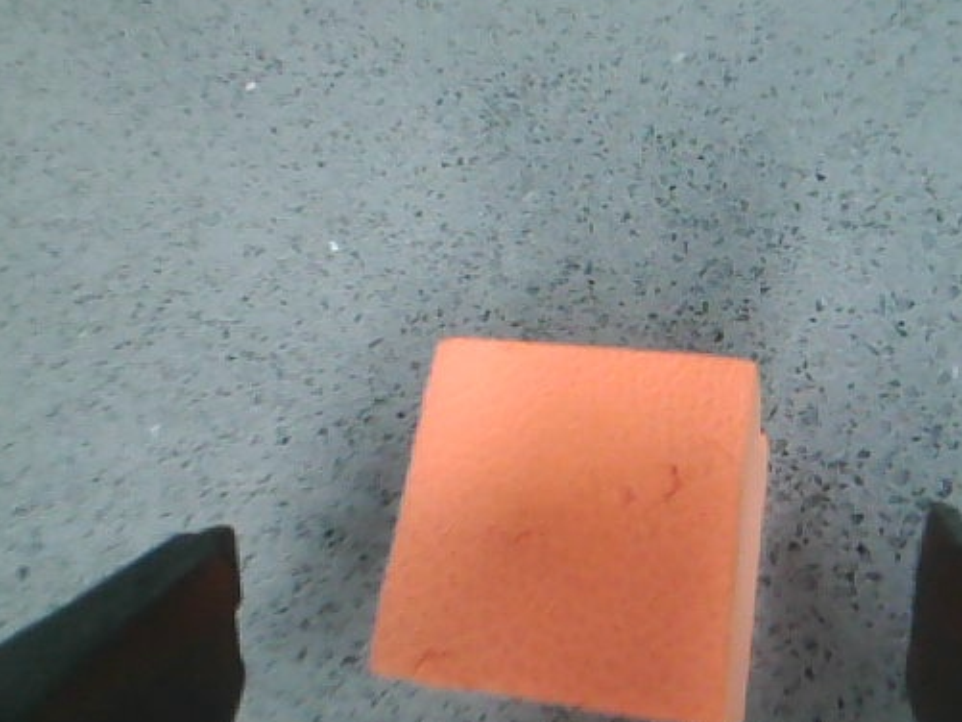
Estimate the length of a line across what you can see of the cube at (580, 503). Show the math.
Actual size ≈ 5.9 cm
Edges: (554, 703), (602, 347)
Size in pixels = √((602 − 554)² + (703 − 347)²) = 359 px
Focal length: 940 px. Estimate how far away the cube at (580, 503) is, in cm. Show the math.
Depth = focal length × actual size ÷ size in pixels = 940 × 5.9 ÷ 359 = 15.4 cm
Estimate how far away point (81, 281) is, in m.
0.277
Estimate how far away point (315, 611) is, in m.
0.228
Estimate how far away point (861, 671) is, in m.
0.197
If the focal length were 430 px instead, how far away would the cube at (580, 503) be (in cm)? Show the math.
Depth = focal length × actual size ÷ size in pixels = 430 × 5.9 ÷ 359 = 7.1 cm
